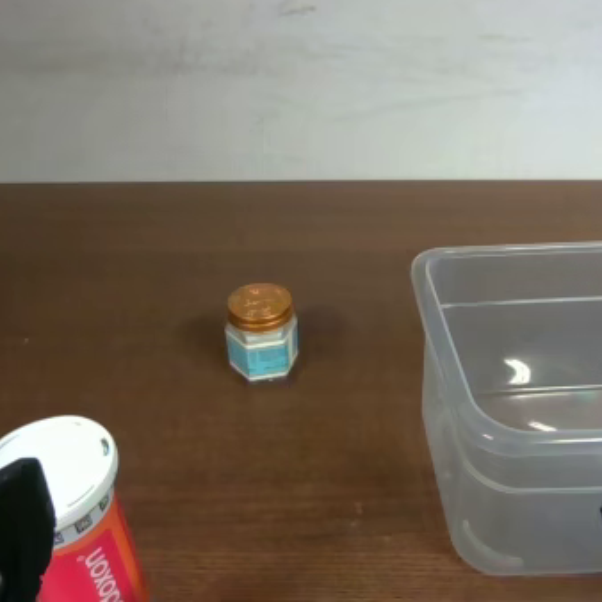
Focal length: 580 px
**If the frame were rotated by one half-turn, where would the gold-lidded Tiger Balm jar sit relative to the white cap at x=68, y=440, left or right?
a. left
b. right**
a

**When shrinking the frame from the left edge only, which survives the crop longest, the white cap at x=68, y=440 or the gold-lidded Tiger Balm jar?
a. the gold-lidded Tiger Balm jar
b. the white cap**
a

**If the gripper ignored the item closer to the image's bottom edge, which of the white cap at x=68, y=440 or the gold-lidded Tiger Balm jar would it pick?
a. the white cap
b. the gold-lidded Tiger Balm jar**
b

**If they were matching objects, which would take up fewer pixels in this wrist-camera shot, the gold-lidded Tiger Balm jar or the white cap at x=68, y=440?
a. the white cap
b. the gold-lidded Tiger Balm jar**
b

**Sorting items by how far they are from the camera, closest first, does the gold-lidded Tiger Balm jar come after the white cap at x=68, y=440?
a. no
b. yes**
b

